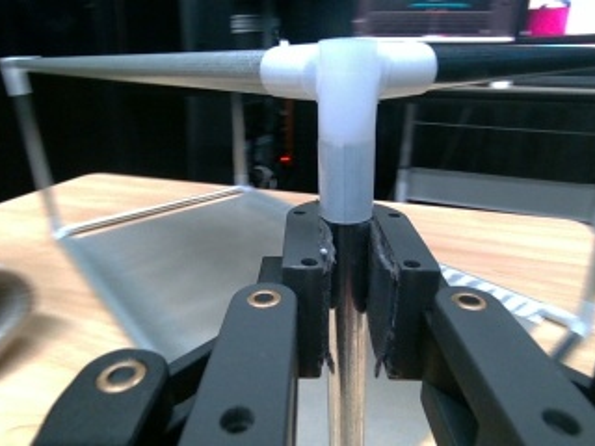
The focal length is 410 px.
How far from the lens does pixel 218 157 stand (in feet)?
5.388

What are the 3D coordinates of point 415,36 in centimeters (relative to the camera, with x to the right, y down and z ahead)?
(44.2, -69.9, 149.3)

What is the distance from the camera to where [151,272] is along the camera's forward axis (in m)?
0.411

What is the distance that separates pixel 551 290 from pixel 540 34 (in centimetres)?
136.2

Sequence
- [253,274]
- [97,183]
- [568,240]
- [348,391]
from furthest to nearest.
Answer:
[97,183], [568,240], [253,274], [348,391]

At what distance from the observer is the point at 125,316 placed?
1.117ft

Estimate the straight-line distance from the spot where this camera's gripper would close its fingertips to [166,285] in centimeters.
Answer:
30.9

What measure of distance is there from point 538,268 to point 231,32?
144.7cm

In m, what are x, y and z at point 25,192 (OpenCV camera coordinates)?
(-0.899, -0.102, 1.356)

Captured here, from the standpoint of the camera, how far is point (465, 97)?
1.178 meters

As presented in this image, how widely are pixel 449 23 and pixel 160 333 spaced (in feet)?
5.064

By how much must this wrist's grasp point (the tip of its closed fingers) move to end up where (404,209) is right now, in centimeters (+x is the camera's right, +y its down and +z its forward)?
(13.8, -2.6, 45.0)

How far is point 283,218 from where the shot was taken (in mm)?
539

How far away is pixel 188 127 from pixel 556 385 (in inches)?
61.91

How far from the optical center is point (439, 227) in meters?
0.496

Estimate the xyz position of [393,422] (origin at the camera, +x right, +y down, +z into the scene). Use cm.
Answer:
(5.6, 11.7, 23.4)

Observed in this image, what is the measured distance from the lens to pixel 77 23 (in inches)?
54.33

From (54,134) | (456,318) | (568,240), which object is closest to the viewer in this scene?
(456,318)

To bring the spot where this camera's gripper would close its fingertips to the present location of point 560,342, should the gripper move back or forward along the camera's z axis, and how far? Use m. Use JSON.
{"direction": "forward", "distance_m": 0.180}

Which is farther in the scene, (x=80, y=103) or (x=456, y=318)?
(x=80, y=103)

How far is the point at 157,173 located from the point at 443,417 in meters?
1.711

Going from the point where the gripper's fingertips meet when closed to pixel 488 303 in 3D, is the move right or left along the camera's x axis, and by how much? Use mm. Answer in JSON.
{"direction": "right", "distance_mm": 21}

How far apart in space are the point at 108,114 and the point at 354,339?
5.368 feet

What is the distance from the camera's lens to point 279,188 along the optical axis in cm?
215.2

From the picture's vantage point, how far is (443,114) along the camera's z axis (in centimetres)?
175.1

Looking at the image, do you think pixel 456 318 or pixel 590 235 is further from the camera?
pixel 590 235

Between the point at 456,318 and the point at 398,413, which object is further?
the point at 398,413
